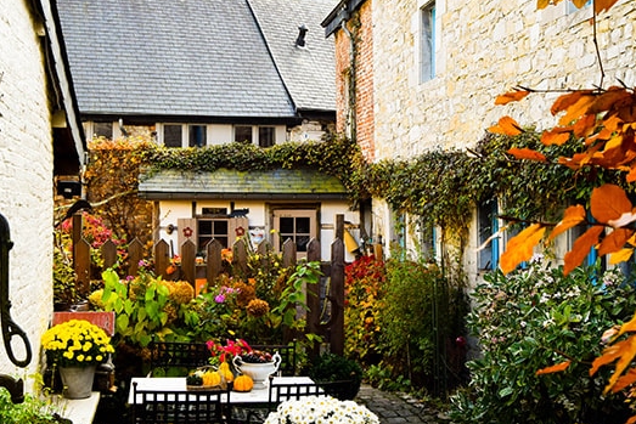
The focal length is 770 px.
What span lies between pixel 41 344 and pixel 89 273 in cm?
239

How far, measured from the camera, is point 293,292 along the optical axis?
807cm

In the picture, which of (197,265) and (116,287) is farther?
(197,265)

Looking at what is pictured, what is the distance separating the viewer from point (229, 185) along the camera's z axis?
15.9 m

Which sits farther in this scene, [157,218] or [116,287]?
[157,218]

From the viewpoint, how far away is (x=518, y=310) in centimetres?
621

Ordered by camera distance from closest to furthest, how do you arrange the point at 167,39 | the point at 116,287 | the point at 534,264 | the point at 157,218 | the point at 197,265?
the point at 534,264, the point at 116,287, the point at 197,265, the point at 157,218, the point at 167,39

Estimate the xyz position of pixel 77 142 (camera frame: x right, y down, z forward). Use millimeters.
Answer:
(-2606, -750, 8226)

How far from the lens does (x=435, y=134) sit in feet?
30.9

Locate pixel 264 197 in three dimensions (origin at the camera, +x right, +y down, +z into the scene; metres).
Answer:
(-1.11, -0.30, 15.94)

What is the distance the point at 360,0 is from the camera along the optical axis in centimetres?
1266

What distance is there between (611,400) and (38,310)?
443 cm

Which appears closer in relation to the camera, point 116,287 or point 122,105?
point 116,287

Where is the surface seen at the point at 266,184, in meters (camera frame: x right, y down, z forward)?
(-1.07, -0.59, 16.09)

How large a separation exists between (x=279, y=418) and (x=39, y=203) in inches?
146

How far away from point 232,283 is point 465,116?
125 inches

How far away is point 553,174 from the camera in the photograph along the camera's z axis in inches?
248

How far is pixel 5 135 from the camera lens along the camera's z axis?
4.96 m

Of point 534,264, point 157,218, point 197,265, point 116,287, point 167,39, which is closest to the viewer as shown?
point 534,264

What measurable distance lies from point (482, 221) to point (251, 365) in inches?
132

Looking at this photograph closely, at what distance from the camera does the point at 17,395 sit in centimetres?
326

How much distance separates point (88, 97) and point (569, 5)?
40.6 ft

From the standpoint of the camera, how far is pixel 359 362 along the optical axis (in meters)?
9.88
